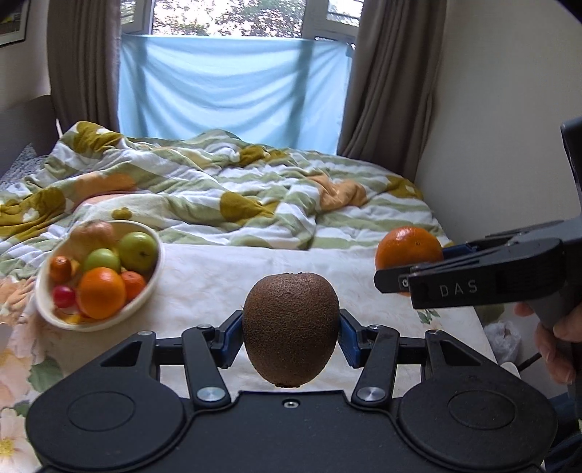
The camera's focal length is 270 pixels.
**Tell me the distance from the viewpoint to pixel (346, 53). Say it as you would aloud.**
One hundred thirteen centimetres

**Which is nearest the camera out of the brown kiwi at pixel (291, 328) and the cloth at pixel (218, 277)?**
The brown kiwi

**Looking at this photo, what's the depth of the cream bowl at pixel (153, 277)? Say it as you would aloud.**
Twenty-eight centimetres

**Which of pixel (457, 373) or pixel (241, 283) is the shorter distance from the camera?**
Pixel (457, 373)

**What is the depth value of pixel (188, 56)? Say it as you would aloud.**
One hundred seven centimetres

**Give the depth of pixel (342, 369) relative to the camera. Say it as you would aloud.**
Twenty-six centimetres

